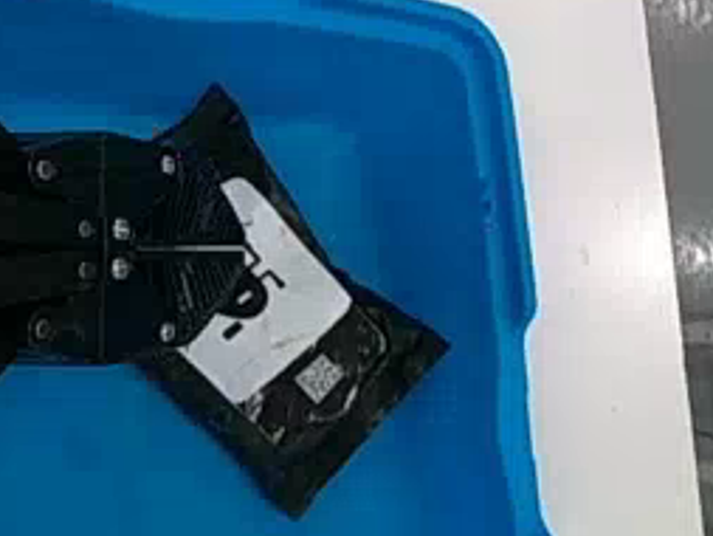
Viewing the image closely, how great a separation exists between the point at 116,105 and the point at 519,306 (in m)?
0.17

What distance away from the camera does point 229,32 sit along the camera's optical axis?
0.20 m

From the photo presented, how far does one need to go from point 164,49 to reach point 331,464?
161mm

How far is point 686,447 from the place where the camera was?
36.7 centimetres

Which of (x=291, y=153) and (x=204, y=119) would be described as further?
(x=291, y=153)

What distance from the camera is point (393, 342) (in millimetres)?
242

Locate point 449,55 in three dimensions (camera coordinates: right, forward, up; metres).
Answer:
(0.035, 0.226, 0.081)

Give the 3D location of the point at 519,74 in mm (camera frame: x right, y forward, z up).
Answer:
(92, 332, 109)

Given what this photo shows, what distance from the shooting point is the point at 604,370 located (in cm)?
34.2

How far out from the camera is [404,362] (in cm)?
24.4

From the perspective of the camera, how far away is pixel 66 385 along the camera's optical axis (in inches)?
8.94

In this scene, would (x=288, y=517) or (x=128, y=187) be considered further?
(x=288, y=517)

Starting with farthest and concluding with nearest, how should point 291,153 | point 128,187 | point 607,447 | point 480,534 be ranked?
point 607,447 > point 291,153 > point 480,534 > point 128,187

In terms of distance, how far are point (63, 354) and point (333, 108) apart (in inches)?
6.19

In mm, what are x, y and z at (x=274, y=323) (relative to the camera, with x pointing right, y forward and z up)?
(-28, 221, -19)

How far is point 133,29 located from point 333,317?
115 millimetres

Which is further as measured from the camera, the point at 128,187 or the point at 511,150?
the point at 511,150

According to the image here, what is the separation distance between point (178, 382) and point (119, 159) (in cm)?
9.1

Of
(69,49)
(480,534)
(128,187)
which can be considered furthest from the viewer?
(480,534)

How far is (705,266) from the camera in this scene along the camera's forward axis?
5.174 feet

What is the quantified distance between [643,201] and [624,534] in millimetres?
201

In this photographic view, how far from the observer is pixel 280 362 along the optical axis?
223 mm

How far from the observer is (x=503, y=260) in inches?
9.05
